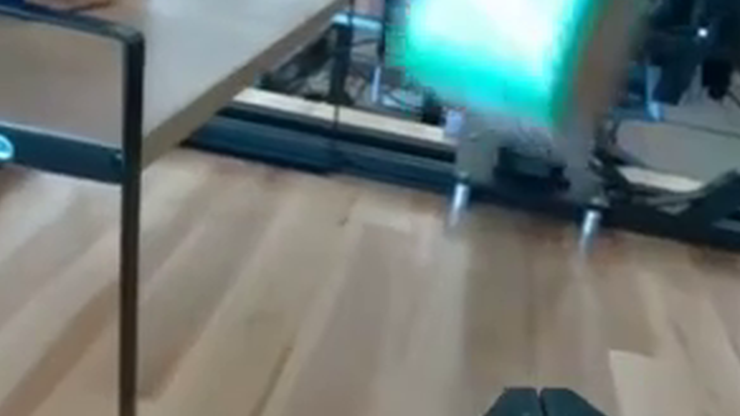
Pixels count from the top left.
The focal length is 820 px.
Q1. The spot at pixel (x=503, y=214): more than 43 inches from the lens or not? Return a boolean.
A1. False

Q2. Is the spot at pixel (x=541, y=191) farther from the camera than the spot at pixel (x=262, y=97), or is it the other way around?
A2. The spot at pixel (x=262, y=97).

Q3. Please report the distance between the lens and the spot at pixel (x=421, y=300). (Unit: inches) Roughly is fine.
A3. 20 inches.

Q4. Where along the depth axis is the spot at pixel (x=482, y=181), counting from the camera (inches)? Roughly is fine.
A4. 26 inches.

